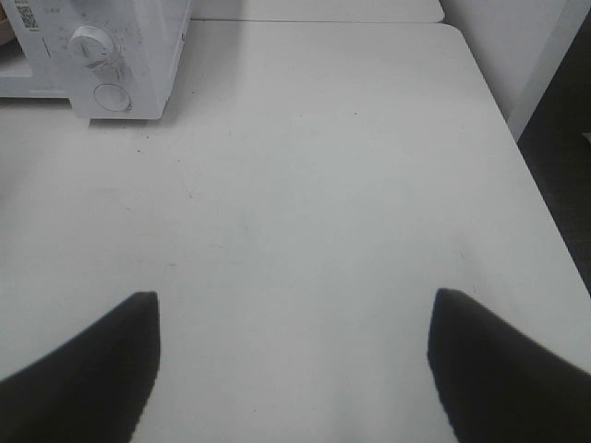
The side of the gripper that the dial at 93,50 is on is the left.
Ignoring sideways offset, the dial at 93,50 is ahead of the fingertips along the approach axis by 0.35 meters.
